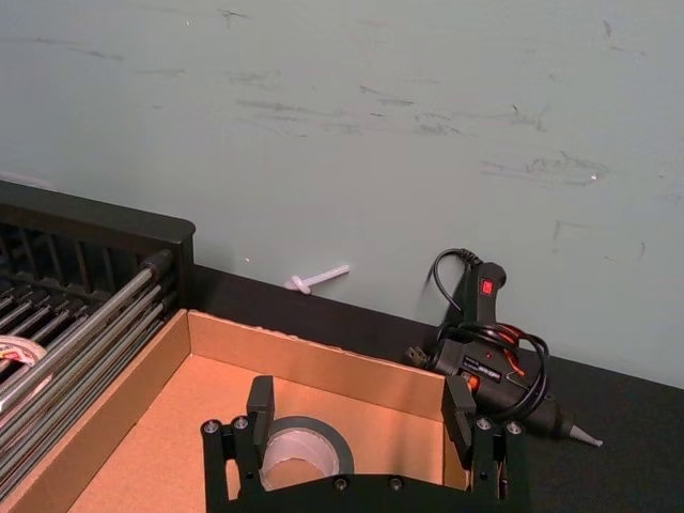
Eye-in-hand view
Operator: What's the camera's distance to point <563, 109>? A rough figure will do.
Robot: approximately 28 centimetres
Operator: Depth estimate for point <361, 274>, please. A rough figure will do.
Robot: approximately 38 centimetres
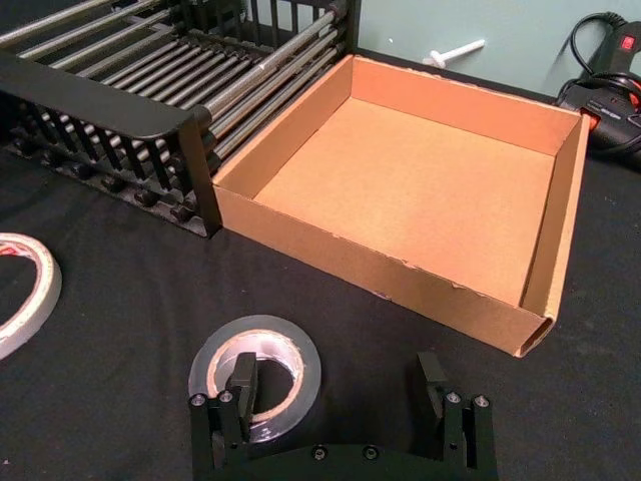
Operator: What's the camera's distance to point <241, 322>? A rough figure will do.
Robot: approximately 21 centimetres
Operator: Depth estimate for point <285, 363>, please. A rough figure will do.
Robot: approximately 20 centimetres
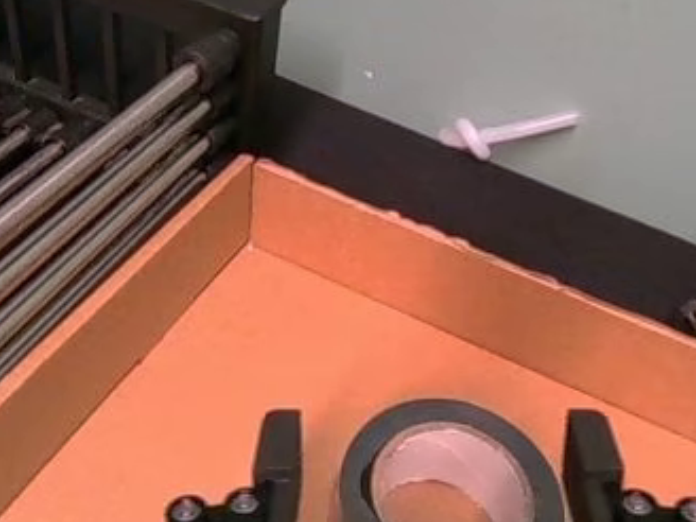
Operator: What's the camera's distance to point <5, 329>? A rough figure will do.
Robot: approximately 22 centimetres
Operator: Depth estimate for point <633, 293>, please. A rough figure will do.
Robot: approximately 32 centimetres
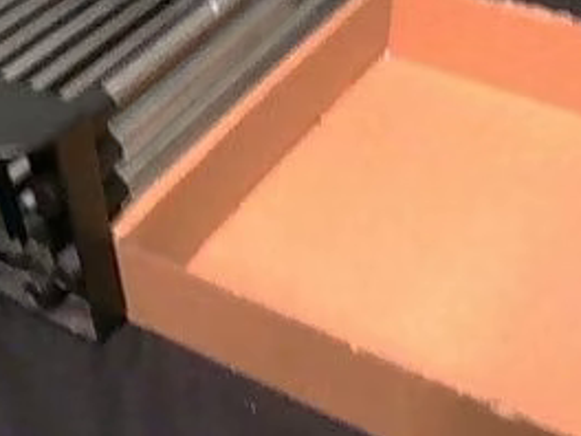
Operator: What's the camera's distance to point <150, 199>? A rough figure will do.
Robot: approximately 27 centimetres
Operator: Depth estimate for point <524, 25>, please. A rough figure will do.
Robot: approximately 37 centimetres
